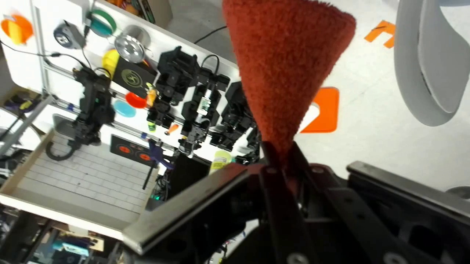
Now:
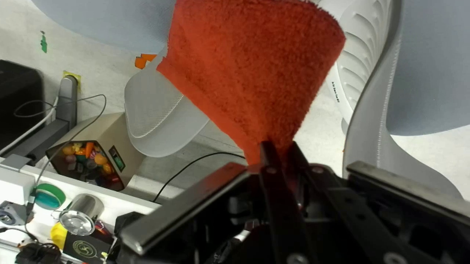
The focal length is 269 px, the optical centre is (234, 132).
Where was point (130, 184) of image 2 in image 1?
hidden
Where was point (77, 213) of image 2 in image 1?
[131, 39]
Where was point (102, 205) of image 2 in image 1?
[149, 39]
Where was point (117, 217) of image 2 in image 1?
[161, 54]
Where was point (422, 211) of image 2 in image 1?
on the gripper
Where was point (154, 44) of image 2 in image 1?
out of view
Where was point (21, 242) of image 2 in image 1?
[73, 69]
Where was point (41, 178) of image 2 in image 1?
[95, 3]
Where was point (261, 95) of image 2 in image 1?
moved
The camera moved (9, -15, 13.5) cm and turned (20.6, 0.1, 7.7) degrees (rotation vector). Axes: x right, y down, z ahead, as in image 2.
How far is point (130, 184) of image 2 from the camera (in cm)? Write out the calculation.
Match in image 1: hidden, so can't triangulate
Estimated depth ~ 153.8 cm
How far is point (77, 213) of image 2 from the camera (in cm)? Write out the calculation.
Match in image 1: (131, 39)
Lens distortion: small
Corrected for the turn = (131, 39) rotated by (-20.6, -0.1, -7.7) degrees = (131, 153)
Disparity in y = 153 - 213 = -60 px
Pixels from centre = 153 - 132 = 21 px
Depth = (focal length * move down - pixels from centre * move ahead) / disparity = (269 * (-15) - 21 * 13.5) / (-60) = (-4035 - 283.5) / (-60) = -4318.5 / (-60) = 72.0 cm
